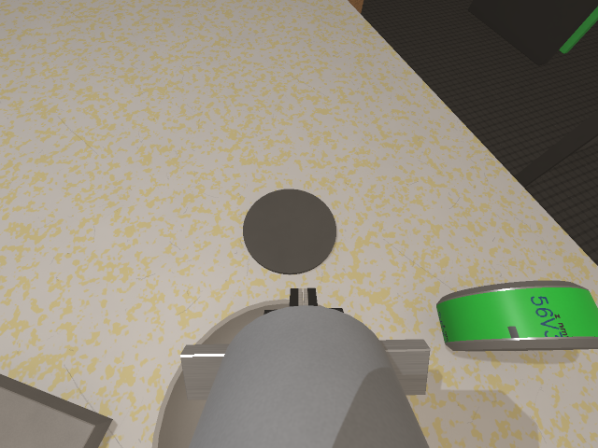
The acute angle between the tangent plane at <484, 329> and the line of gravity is 32 deg.
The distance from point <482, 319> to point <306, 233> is 5.6 in.
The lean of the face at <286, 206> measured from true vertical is 90 deg.
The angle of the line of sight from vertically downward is 27 deg.
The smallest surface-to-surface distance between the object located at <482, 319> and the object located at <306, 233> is 3.6 in.
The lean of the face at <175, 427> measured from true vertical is 31 deg.
